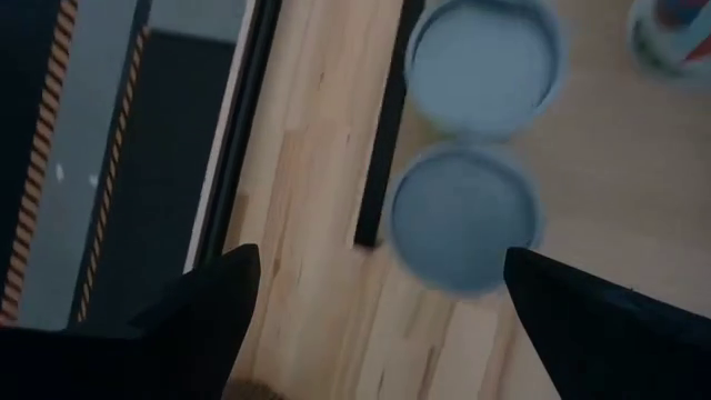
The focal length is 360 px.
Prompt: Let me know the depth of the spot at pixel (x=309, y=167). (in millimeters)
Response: It's about 380 mm away.

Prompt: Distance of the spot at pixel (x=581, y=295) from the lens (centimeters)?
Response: It's 7.7 cm away.

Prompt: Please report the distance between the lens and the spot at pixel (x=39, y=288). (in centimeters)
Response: Its depth is about 150.5 cm.

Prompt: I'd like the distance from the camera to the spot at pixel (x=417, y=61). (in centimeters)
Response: It's 15.8 cm away.

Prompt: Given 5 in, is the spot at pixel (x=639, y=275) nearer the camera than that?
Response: no

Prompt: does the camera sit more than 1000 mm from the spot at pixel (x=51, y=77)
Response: yes

